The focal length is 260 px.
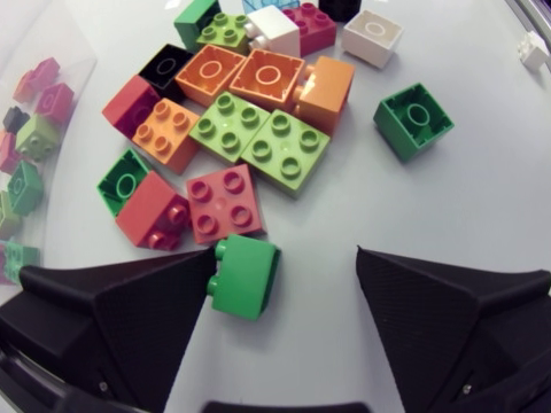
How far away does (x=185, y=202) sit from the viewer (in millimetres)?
116

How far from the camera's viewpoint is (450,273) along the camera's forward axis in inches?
1.92

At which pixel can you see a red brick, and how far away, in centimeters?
(153,212), 10.6 centimeters

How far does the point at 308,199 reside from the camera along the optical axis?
13.2 centimetres

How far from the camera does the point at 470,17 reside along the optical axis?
0.502ft

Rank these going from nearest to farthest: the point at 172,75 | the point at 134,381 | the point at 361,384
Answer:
1. the point at 134,381
2. the point at 361,384
3. the point at 172,75

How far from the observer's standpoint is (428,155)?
131 millimetres

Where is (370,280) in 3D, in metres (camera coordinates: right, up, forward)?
(0.035, -0.028, 0.089)

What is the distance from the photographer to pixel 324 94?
11.0 cm

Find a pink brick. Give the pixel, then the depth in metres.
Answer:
(224,200), 0.117 metres

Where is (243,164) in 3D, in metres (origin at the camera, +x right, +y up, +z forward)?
(-0.015, 0.019, 0.118)

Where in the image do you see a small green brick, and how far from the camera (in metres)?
(245, 275), 0.097 metres

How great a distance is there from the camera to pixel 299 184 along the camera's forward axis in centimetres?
11.5

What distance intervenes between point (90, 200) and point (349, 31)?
7.94 inches

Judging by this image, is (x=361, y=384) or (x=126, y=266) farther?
(x=361, y=384)

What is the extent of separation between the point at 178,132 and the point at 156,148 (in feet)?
0.048

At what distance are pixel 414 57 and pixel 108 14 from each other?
13.09 inches

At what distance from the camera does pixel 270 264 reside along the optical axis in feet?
0.320

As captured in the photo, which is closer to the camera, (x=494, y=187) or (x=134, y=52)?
(x=494, y=187)

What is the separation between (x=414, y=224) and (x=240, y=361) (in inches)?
4.61
